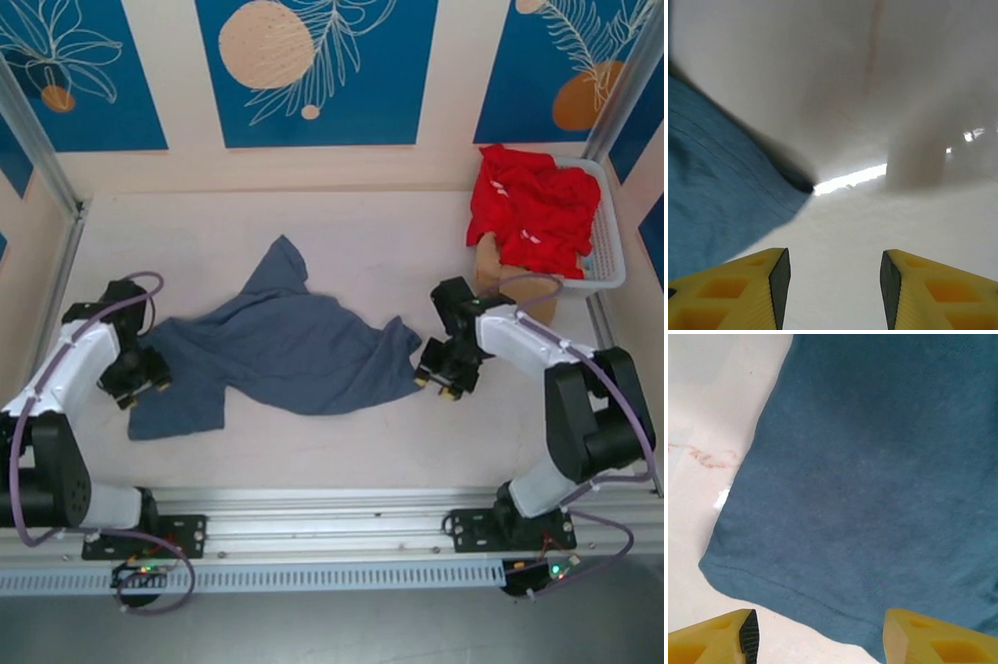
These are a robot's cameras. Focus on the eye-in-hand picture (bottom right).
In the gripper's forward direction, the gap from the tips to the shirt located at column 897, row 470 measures 2.6 in.
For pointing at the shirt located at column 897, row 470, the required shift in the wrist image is up.
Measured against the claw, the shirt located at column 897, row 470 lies right.
